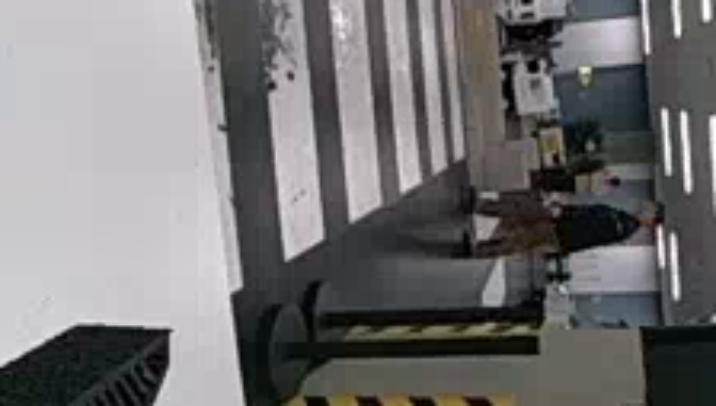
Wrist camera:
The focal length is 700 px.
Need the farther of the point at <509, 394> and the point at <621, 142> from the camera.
The point at <621, 142>
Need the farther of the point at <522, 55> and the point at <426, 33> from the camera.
The point at <522, 55>
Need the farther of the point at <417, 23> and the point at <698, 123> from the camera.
The point at <698, 123>
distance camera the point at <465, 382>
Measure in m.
2.55 meters
